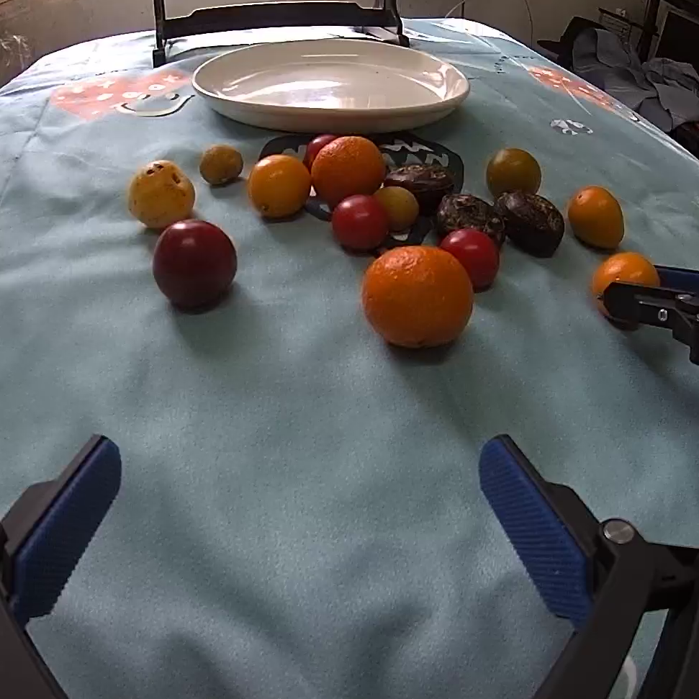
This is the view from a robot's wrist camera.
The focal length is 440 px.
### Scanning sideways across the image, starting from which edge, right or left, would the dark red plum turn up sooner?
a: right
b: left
b

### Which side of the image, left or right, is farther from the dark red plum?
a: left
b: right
b

